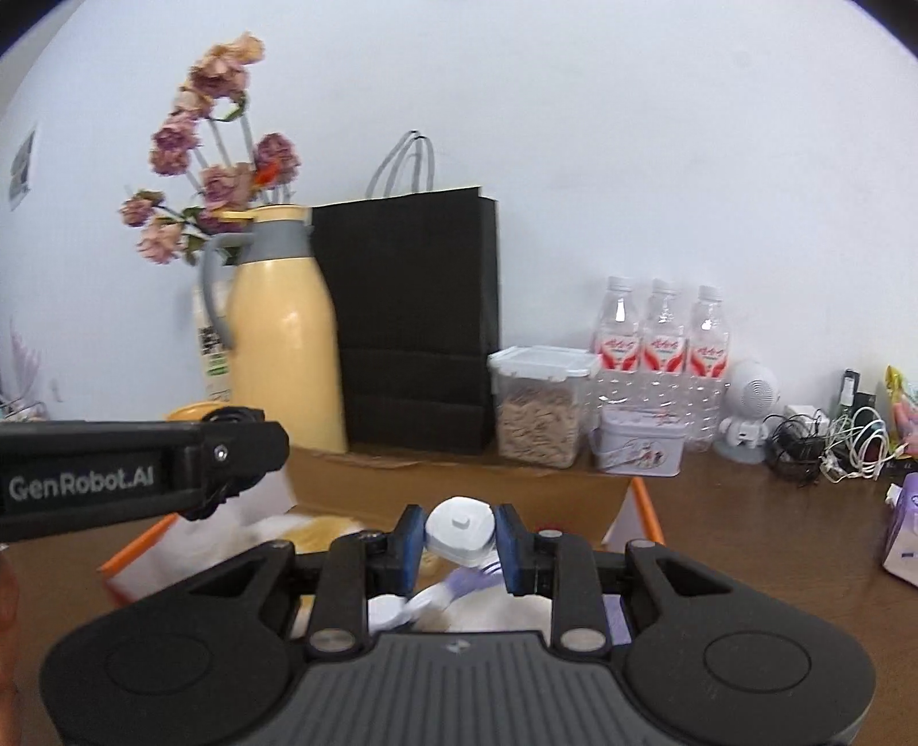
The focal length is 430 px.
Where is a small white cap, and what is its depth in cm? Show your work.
Location: (460, 524)
Edges: (451, 561), (470, 498)
Apparent size = √((470 − 451)² + (561 − 498)²) = 66 px
Actual size ≈ 2.4 cm
Distance = focal length × actual size ÷ apparent size = 430 × 2.4 ÷ 66 = 15.6 cm
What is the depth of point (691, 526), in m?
0.368
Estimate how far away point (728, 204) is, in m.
0.458
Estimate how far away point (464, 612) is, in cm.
22.2
